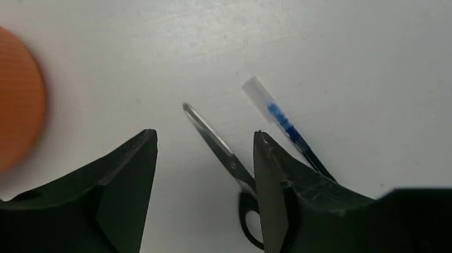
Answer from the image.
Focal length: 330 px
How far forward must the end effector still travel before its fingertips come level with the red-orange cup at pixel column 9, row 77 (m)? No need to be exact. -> 0.08
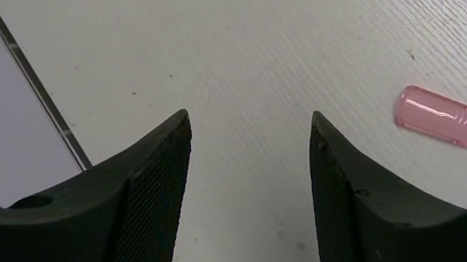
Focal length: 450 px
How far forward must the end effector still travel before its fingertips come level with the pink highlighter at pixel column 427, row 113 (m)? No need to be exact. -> 0.08
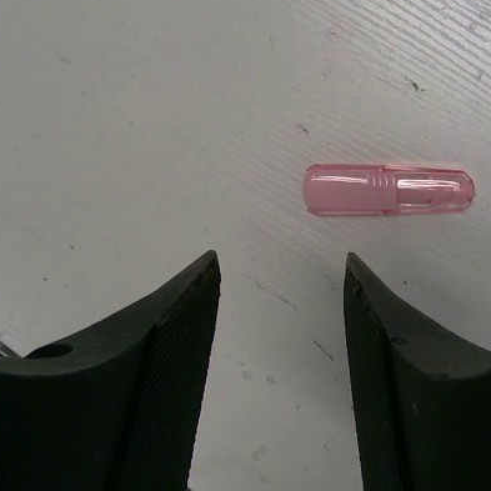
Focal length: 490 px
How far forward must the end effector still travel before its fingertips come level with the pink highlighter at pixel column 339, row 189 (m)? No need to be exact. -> 0.09
